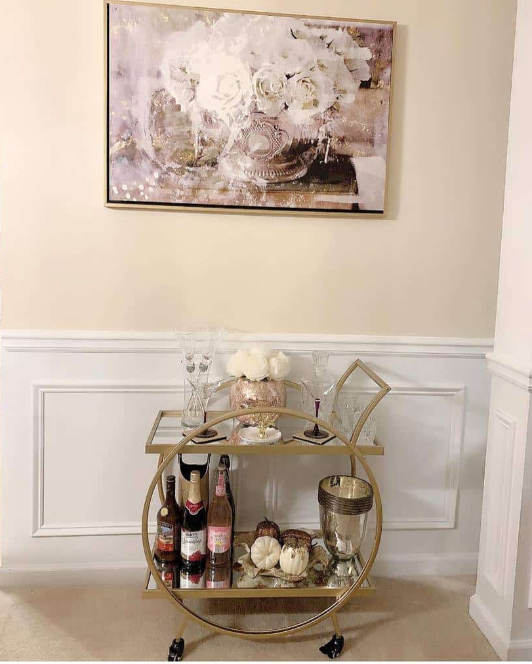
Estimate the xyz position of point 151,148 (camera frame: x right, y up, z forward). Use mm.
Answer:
(-412, 662, 2098)

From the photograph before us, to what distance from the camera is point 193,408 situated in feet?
6.50

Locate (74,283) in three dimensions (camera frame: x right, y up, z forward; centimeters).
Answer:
(-72, 18, 217)

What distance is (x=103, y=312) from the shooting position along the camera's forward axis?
2.19 m

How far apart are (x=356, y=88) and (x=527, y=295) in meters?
0.97

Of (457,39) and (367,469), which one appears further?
(457,39)

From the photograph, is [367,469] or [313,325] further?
[313,325]

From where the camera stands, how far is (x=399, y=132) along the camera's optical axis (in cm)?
219

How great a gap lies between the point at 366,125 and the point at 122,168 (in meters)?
0.91

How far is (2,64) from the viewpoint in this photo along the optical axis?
6.73 feet

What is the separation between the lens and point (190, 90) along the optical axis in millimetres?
2082

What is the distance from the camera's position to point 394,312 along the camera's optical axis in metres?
2.28

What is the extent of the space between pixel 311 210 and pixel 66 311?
0.99m

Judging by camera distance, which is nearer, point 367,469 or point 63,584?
point 367,469

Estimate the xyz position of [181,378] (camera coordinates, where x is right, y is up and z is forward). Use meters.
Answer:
(-0.33, -0.18, 2.25)

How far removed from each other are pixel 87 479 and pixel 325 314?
112 centimetres

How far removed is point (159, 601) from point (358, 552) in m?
0.77

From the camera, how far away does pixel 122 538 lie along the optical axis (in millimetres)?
2284

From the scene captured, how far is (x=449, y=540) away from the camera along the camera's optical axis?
242 centimetres

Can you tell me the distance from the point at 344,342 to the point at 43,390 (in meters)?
1.16

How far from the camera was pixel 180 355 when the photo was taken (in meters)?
2.23
